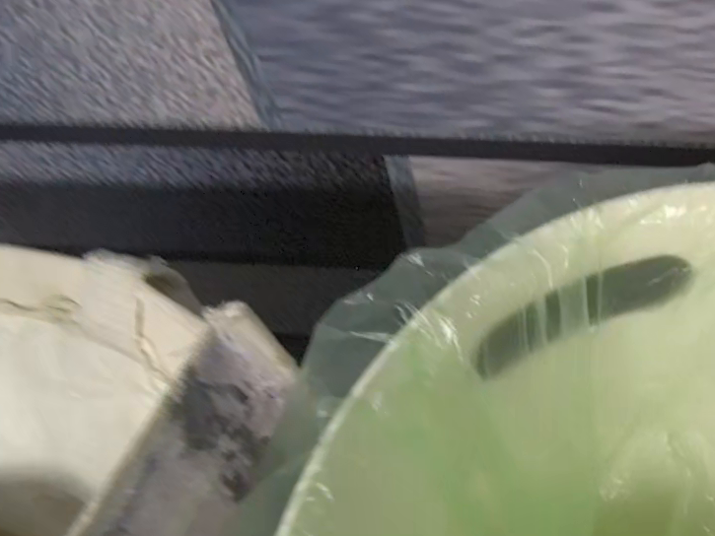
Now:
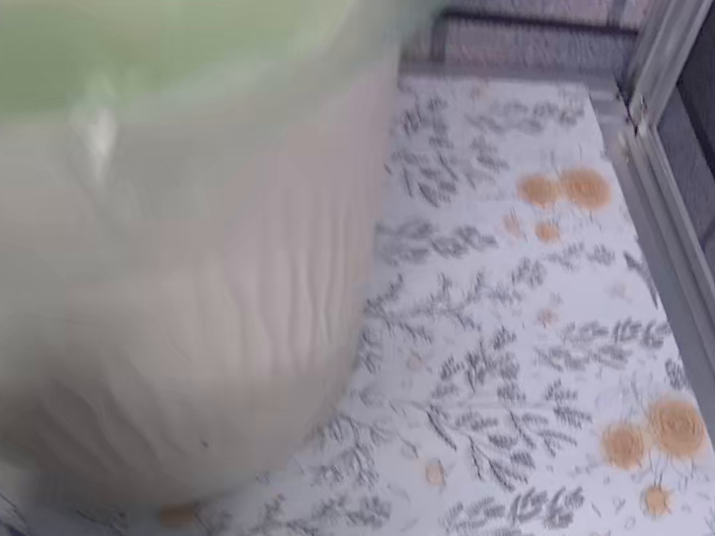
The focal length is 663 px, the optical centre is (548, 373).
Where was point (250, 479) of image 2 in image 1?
out of view
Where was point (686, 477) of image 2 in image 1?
out of view
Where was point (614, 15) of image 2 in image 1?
out of view
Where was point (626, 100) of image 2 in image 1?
out of view
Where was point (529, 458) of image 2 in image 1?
out of view
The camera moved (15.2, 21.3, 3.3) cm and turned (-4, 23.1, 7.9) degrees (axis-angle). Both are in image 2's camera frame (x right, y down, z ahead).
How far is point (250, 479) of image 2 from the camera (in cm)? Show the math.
Match in image 1: out of view, so can't triangulate
Depth by eye ~ 35.1 cm
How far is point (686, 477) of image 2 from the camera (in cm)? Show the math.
Match in image 1: out of view, so can't triangulate
Depth by eye ~ 42.4 cm
